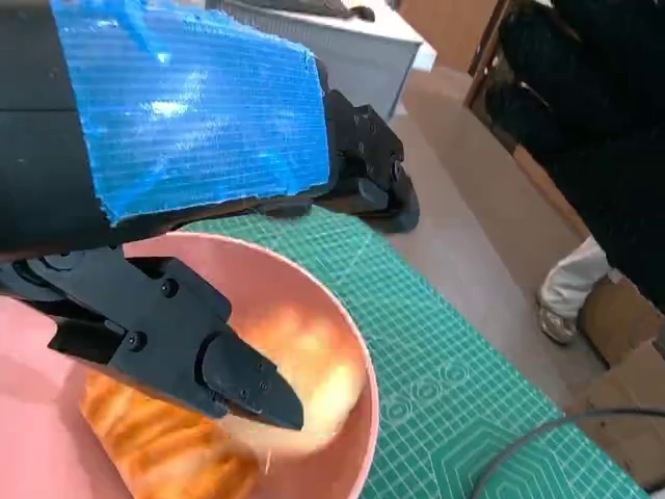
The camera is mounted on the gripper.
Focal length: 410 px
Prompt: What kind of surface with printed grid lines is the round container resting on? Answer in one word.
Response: Mat

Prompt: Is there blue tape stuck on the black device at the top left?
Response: Yes, a wide patch of blue tape covers part of it.

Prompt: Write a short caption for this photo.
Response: A black robotic gripper reaches over bread-like items in a pink bowl.

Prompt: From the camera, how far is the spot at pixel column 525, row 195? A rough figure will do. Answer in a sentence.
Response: In camera coordinates, the spot at pixel column 525, row 195 has a depth of 2.3 m.

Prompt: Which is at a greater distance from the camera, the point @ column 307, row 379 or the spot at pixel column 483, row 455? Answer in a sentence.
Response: Of the point @ column 307, row 379 and the spot at pixel column 483, row 455, the more distant from the viewpoint is the spot at pixel column 483, row 455.

